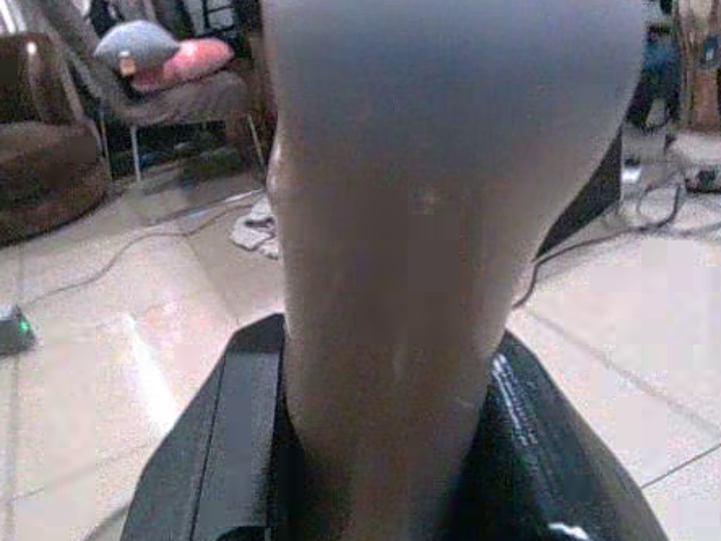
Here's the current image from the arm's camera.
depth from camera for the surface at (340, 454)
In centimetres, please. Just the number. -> 6.4
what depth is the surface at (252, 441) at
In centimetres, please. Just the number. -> 6.3
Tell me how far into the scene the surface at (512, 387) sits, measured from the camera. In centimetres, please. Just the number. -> 7.2
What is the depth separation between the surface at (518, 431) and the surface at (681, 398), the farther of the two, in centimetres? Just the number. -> 101.1
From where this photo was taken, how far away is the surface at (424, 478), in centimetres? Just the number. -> 6.6
